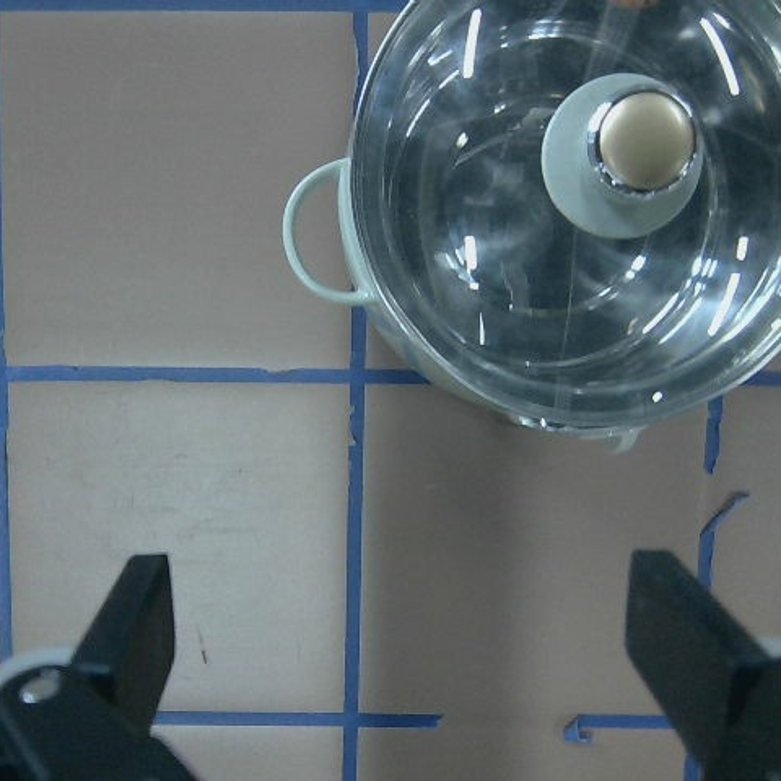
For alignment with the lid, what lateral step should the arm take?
Right: 3.5 in
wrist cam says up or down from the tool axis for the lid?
Up
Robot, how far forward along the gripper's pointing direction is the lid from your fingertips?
6.9 in
